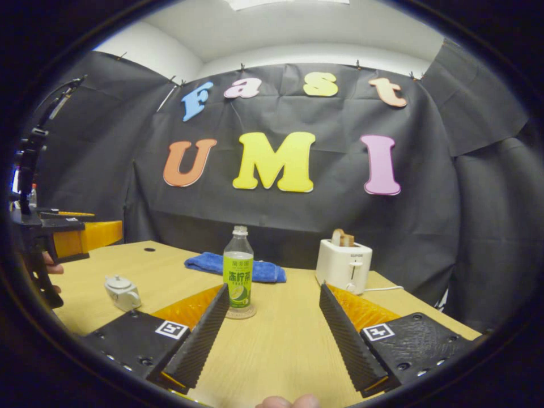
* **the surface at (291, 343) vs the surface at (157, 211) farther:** The surface at (157, 211).
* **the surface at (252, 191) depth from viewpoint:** 77 cm.
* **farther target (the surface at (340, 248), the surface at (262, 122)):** The surface at (262, 122).
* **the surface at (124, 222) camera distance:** 80 cm.
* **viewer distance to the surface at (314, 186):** 72 cm.
